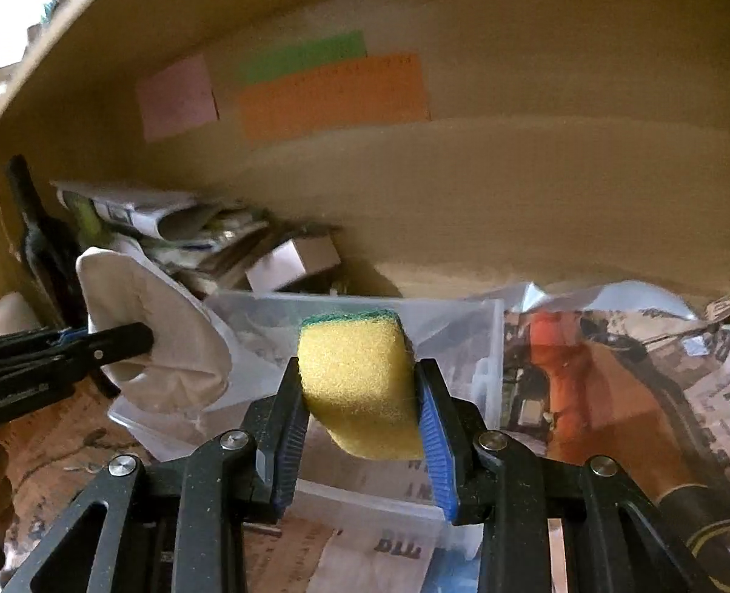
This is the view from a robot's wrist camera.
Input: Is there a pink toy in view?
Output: No.
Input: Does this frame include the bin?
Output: Yes.
